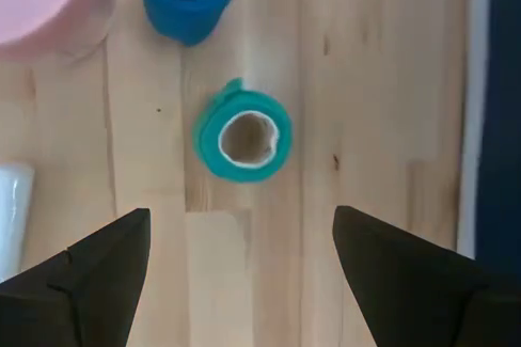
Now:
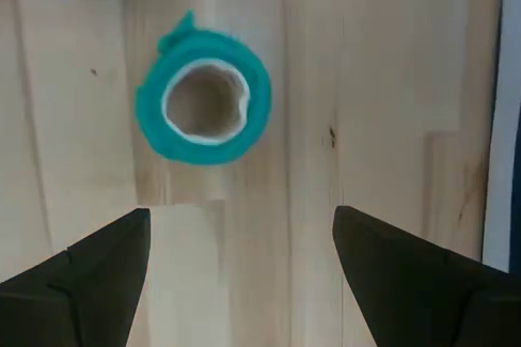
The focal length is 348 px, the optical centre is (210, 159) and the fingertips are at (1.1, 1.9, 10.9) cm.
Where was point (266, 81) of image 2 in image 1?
[289, 123]
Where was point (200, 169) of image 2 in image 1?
[233, 184]
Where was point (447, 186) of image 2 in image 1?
[426, 201]
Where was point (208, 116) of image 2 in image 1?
[243, 146]
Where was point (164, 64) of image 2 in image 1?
[221, 113]
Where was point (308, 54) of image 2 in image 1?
[318, 99]
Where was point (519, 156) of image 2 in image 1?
[482, 178]
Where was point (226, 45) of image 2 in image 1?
[263, 101]
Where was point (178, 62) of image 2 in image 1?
[231, 112]
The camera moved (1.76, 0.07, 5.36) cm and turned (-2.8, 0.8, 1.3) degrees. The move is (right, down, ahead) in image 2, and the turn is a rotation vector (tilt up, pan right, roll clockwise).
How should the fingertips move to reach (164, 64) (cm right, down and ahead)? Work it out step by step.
Same point in image 1: (221, 113)
Lens distortion: small
With the camera's turn undone = (221, 113) rotated by (2.8, -0.8, -1.3) degrees = (215, 95)
Disparity in x = 215 - 164 = 51 px
Pixels from centre = 215 - 210 = 5 px
Depth = (focal length * move right - pixels from centre * move ahead) / disparity = (348 * 1.76 - 5 * 5.36) / 51 = (612.48 - 26.8) / 51 = 585.68 / 51 = 11.5 cm
Right of the camera = (x - centre x) * depth / focal length = (164 - 210) * 11.5 / 348 = -1.5 cm
Down from the camera = (y - centre y) * depth / focal length = (64 - 159) * 11.5 / 348 = -3.1 cm
From the fingertips = (right, down, depth) - fingertips = (-1.5, -3.1, 11.5) - (1.1, 1.9, 10.9) = (-2.6, -5.0, 0.6) cm
Is that point where the fingertips would close? no
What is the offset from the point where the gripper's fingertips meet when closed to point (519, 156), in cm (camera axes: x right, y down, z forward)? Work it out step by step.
Same point in image 1: (482, 178)
Lens distortion: small
With the camera's turn undone = (482, 178) rotated by (2.8, -0.8, -1.3) degrees = (474, 155)
Disparity in x = 474 - 519 = -45 px
Pixels from centre = 474 - 210 = 264 px
Depth = (focal length * move right - pixels from centre * move ahead) / disparity = (348 * 1.76 - 264 * 5.36) / (-45) = (612.48 - 1415.04) / (-45) = -802.56 / (-45) = 17.8 cm
Right of the camera ~ 16.0 cm
Down from the camera ~ -0.2 cm
From the fingertips = (right, down, depth) - fingertips = (16.0, -0.2, 17.8) - (1.1, 1.9, 10.9) = (14.9, -2.1, 6.9) cm
Is that point where the fingertips would close? no
